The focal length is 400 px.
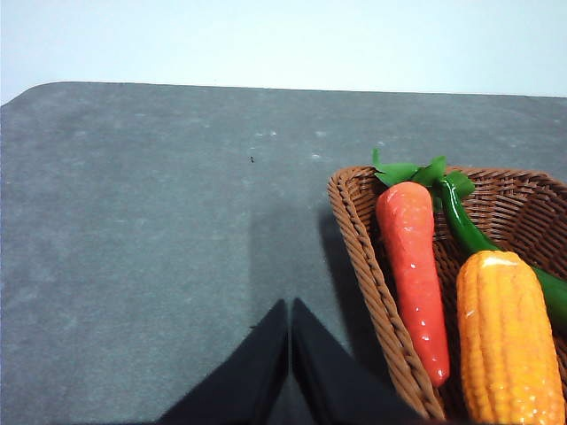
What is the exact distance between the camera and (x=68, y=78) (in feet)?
2.23

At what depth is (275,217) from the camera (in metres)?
0.38

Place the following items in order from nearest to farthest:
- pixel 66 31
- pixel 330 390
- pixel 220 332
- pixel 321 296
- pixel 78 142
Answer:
pixel 330 390 < pixel 220 332 < pixel 321 296 < pixel 78 142 < pixel 66 31

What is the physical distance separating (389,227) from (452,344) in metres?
0.09

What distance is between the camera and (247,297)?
291 millimetres

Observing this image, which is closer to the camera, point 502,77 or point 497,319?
point 497,319

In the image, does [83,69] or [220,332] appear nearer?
[220,332]

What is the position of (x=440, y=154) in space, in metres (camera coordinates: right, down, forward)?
(0.189, -0.074, 0.523)

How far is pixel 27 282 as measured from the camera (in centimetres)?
28.9

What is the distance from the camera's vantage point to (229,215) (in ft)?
1.24

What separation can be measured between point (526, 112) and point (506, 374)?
64.0 cm

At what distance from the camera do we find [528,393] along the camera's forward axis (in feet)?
0.57

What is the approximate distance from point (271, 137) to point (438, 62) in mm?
381

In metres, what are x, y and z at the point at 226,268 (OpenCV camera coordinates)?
(-0.054, 0.045, 0.315)

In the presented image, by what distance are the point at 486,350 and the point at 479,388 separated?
2.0cm

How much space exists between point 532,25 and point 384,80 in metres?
0.27

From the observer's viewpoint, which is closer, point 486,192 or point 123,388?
point 123,388

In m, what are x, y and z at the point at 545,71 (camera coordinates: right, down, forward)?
(0.465, -0.261, 0.750)

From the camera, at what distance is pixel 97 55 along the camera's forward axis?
0.66 metres

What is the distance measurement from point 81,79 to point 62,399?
2.016 feet

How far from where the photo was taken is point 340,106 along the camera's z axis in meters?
0.66

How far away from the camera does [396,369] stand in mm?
176

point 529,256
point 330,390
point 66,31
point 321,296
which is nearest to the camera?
point 330,390
